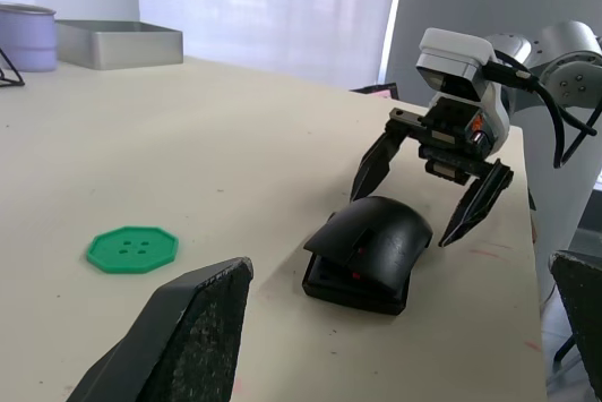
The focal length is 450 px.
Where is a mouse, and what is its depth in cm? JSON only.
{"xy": [366, 250], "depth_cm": 25.2}
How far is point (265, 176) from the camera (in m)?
0.399
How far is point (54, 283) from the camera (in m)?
0.225
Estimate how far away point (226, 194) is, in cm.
35.7
